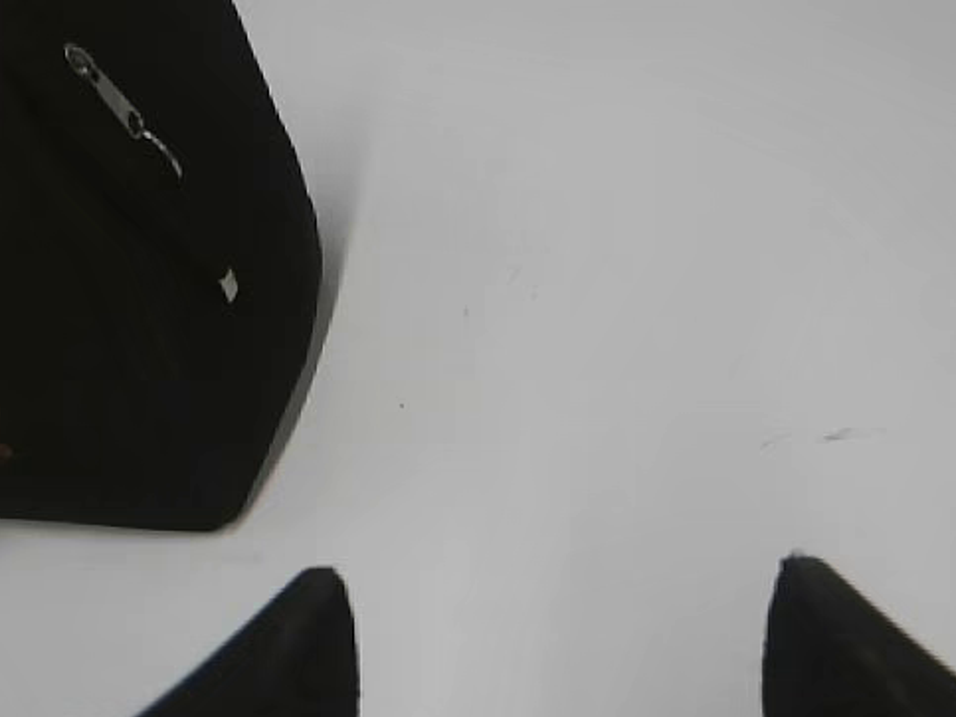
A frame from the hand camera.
How far ahead of your fingertips is the bag at pixel 127,238, counting only the way the gripper faces? (Unit: cm) Round it.
22
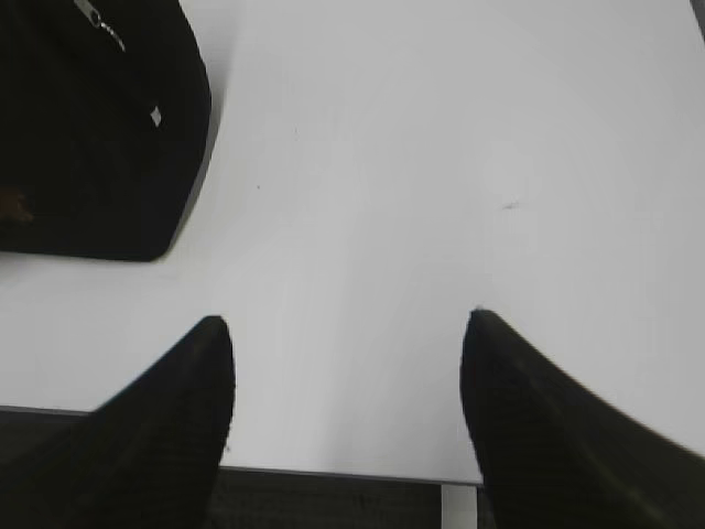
How far ahead of your fingertips is the bag at pixel 106,93, counting only the way the gripper faces? (Unit: cm) Round it.
22
